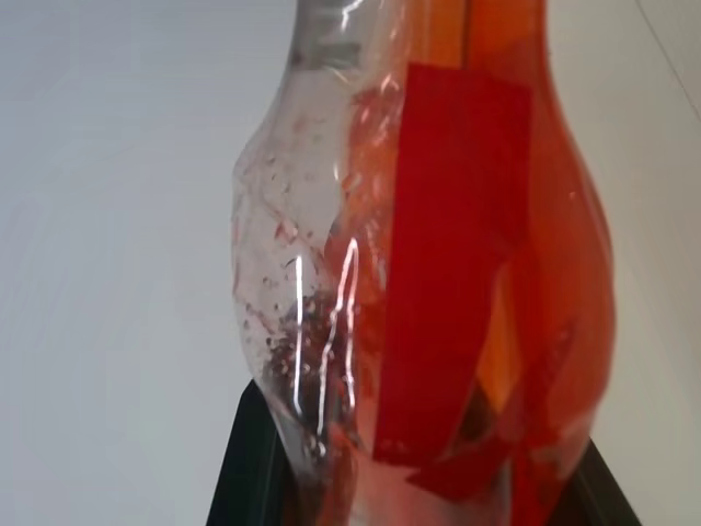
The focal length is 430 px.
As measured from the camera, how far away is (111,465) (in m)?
0.283

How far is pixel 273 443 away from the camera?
6.4cm

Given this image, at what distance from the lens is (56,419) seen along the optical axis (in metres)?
0.284

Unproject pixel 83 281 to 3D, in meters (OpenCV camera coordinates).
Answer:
(-0.185, 0.010, 0.297)

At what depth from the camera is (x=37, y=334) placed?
29.0 centimetres

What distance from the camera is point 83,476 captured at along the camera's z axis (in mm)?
281

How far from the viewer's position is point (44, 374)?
288 mm

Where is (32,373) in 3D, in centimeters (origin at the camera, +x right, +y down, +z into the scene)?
(-21.4, 7.2, 28.7)

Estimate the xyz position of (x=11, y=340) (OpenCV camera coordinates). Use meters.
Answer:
(-0.230, 0.050, 0.289)

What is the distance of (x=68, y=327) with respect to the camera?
29.2 centimetres

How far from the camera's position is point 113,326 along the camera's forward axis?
11.56 inches

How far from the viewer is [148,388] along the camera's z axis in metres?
0.289
